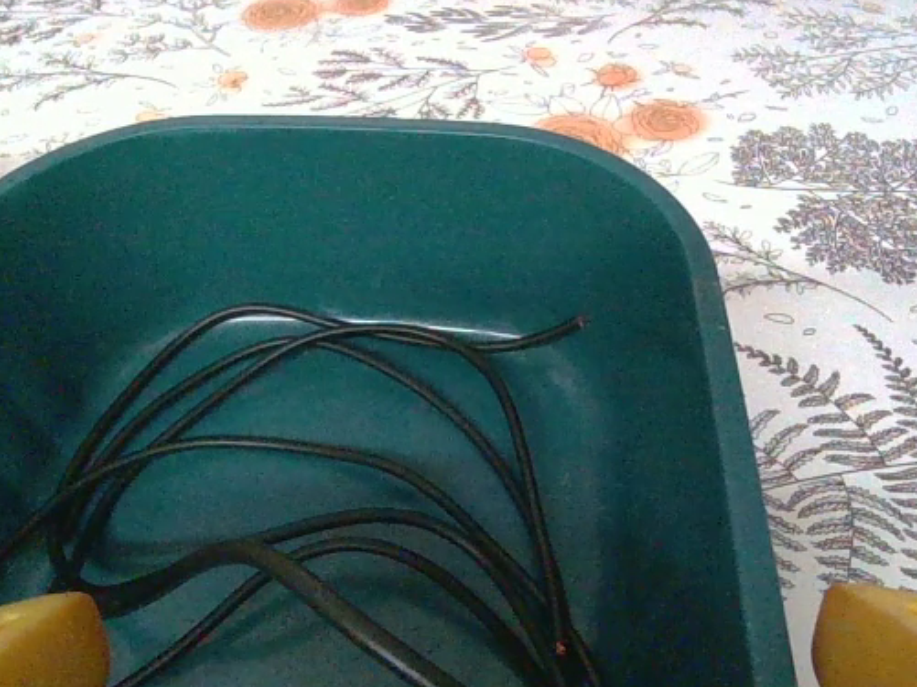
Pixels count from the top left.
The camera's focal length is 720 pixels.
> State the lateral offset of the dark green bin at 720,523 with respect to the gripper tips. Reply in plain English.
Roughly 4.0 centimeters right for the dark green bin at 720,523.
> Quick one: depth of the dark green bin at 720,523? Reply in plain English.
11.0 centimeters.
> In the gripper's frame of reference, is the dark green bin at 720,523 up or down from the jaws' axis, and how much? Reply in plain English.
About 0.2 centimeters up.
